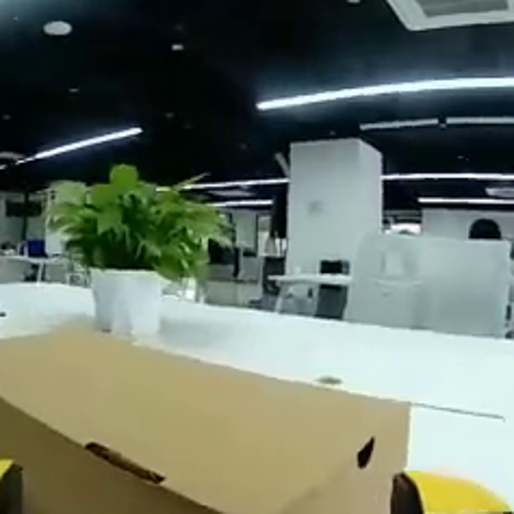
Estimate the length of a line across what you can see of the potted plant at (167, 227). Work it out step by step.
True span ≈ 27.4 cm
Endpoints: (88, 267), (210, 206)
Span in the image = √((210 − 88)² + (267 − 206)²) = 136 px
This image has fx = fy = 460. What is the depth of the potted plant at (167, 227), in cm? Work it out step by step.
Distance from the camera = focal length × true span ÷ span in the image = 460 × 27.4 ÷ 136 = 92.7 cm
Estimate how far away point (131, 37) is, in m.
3.233
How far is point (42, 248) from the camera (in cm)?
545.0
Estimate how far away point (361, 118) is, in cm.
459.8
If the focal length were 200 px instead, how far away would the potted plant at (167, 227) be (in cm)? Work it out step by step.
Distance from the camera = focal length × true span ÷ span in the image = 200 × 27.4 ÷ 136 = 40.3 cm
